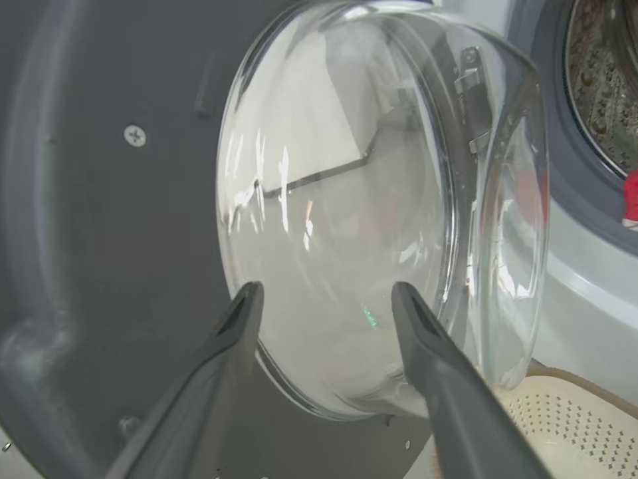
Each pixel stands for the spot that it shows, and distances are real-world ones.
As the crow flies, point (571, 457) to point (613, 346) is 0.151 meters.
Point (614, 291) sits 0.370 meters from the camera.
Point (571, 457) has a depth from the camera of 0.377 meters.
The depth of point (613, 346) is 0.402 meters.
